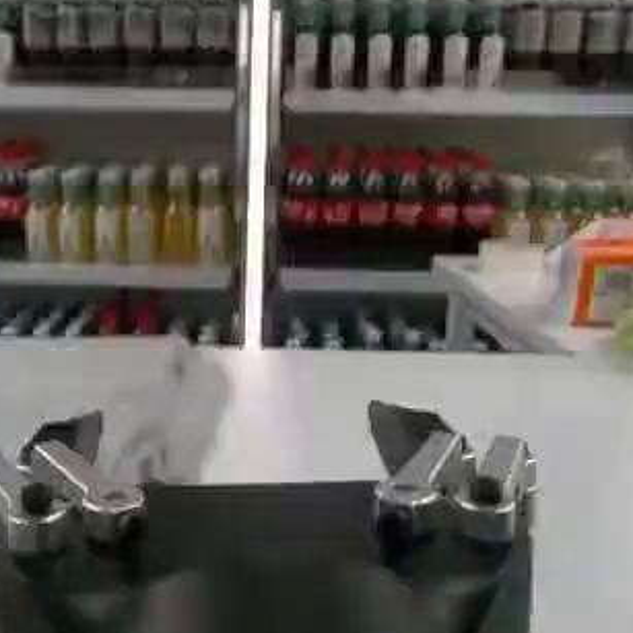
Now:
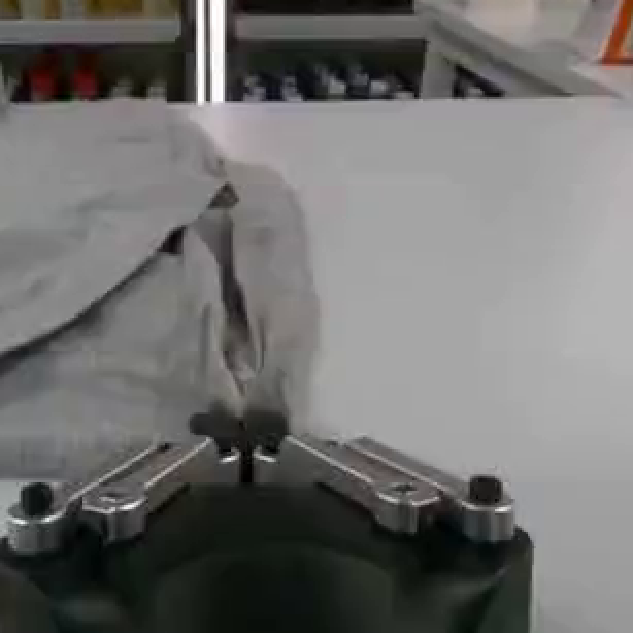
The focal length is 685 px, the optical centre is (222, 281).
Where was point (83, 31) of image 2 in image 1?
[146, 278]
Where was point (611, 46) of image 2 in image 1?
[578, 311]
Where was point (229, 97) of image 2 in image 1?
[266, 340]
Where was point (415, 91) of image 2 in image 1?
[442, 340]
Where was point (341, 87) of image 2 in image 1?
[376, 334]
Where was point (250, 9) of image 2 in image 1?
[292, 264]
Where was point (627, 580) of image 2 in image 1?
out of view
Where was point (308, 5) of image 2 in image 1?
[344, 262]
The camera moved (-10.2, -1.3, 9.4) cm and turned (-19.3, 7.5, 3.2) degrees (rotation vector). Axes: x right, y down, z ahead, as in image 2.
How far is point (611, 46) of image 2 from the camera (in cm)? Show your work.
In image 1: (578, 311)
Lens distortion: small
Corrected for the turn = (578, 311) rotated by (19.3, -7.5, -3.2) degrees = (478, 61)
Parallax in x = 478 − 611 = -133 px
Pixels from centre = 478 − 222 = 256 px
Depth = (focal length × move right − pixels from centre × move ahead) / parallax = (685 × (-10.2) − 256 × 9.4) / (-133) = (-6987 − 2406.4) / (-133) = -9393.4 / (-133) = 70.6 cm
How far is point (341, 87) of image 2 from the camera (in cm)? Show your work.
In image 1: (376, 334)
Lens distortion: small
Corrected for the turn = (376, 334) rotated by (19.3, -7.5, -3.2) degrees = (283, 94)
Parallax in x = 283 − 341 = -58 px
Pixels from centre = 283 − 222 = 61 px
Depth = (focal length × move right − pixels from centre × move ahead) / parallax = (685 × (-10.2) − 61 × 9.4) / (-58) = (-6987 − 573.4) / (-58) = -7560.4 / (-58) = 130.4 cm
